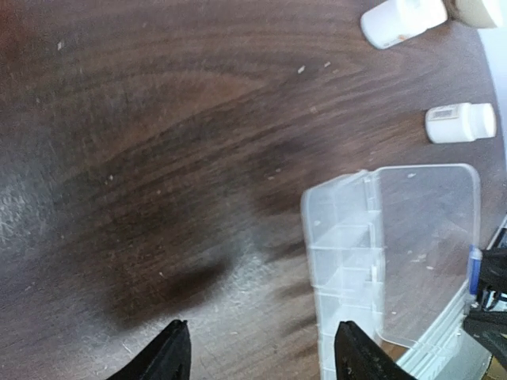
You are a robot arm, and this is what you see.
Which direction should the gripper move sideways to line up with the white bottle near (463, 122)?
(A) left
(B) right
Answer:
B
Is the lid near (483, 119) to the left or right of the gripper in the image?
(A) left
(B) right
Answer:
B
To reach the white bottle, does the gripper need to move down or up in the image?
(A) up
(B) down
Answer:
A
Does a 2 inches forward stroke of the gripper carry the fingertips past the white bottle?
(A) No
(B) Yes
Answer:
A
